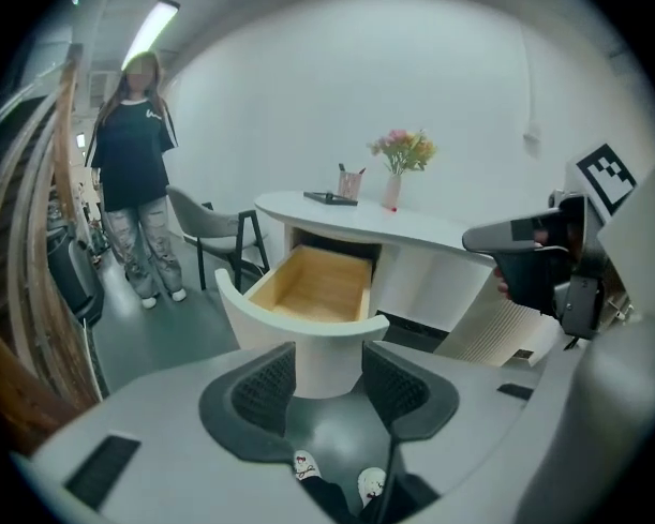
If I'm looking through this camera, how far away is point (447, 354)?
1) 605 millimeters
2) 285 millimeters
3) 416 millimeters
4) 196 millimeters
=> 1
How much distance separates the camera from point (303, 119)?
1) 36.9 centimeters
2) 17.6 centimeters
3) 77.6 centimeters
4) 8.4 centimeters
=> 3
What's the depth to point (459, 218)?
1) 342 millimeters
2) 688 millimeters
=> 2
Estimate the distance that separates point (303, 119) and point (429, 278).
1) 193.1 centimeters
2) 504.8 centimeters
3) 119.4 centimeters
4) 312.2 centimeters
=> 3
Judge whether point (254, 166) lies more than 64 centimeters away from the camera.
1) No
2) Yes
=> 2
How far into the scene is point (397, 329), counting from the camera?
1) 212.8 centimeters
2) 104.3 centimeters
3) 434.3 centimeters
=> 2
